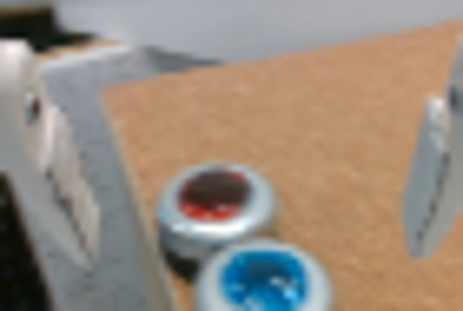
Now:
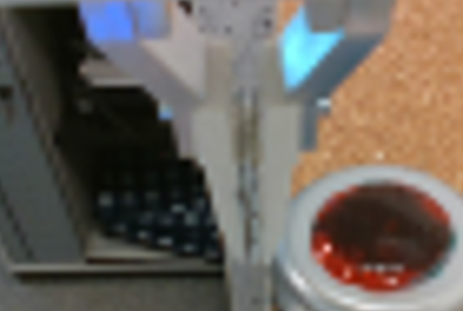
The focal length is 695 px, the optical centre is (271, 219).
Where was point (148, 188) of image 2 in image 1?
out of view
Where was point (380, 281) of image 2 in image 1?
[219, 213]
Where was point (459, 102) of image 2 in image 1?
[240, 133]
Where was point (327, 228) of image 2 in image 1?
[185, 197]
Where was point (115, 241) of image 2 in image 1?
out of view
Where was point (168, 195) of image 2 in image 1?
out of view
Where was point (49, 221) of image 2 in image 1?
out of view
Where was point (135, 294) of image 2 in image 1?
out of view
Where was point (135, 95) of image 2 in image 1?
out of view
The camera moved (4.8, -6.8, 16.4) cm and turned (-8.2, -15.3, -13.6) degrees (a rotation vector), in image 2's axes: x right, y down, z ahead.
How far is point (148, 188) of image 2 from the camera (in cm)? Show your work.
Same point in image 1: out of view, so can't triangulate
Estimated depth ≈ 185.3 cm
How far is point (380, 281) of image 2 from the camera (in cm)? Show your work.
Same point in image 1: (219, 213)
Lens distortion: small
Corrected for the turn = (219, 213) rotated by (8.2, 15.3, 13.6) degrees = (421, 122)
Disparity in y = 122 - 281 = -159 px
Pixels from centre = 122 - 219 = -97 px
Depth = (focal length * move down - pixels from centre * move ahead) / disparity = (695 * (-6.8) - (-97) * 16.4) / (-159) = (-4726 - (-1590.8)) / (-159) = -3135.2 / (-159) = 19.7 cm
